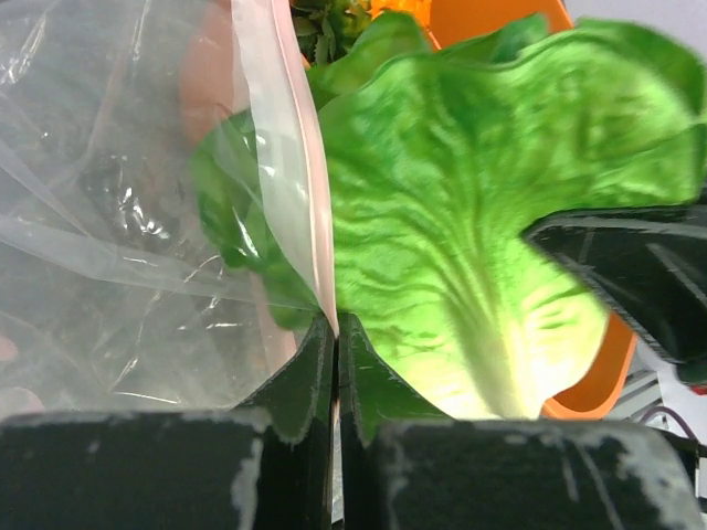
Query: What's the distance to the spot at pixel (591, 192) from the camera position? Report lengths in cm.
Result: Approximately 14 centimeters
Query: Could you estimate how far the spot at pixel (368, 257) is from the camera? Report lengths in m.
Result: Approximately 0.15 meters
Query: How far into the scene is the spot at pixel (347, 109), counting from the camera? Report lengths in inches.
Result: Approximately 5 inches
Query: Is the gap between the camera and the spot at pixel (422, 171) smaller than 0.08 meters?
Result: No
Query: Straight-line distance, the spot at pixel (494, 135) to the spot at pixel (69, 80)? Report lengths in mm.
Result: Approximately 313 millimeters
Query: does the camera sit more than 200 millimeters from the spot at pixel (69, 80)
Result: Yes
